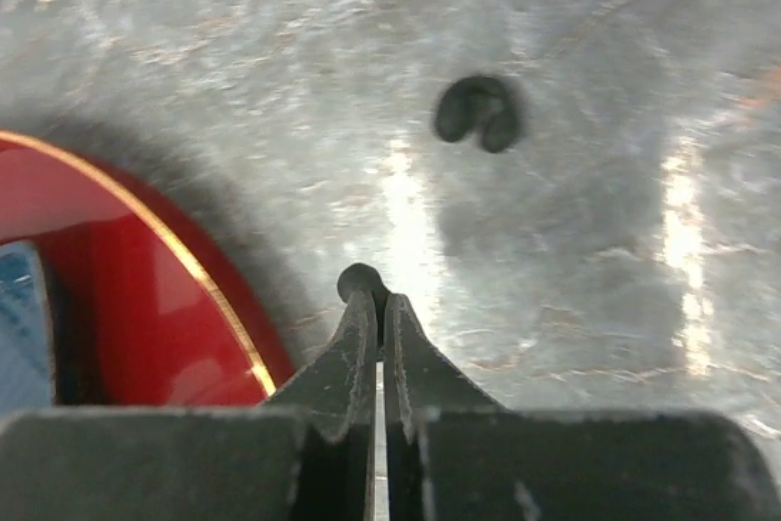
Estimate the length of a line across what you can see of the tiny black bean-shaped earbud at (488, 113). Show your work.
True size: about 2.5 cm
Edges: (440, 102), (519, 121)
Apparent size = sqrt((519 - 440)^2 + (121 - 102)^2) = 81 px
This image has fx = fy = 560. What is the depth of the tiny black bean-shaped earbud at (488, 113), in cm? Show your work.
Depth = focal length * true size / apparent size = 560 * 2.5 / 81 = 17.3 cm
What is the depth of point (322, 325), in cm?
22.1
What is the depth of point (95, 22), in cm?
23.0
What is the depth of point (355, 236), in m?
0.207
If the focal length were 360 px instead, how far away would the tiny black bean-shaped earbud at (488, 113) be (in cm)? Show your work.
Depth = focal length * true size / apparent size = 360 * 2.5 / 81 = 11.1 cm
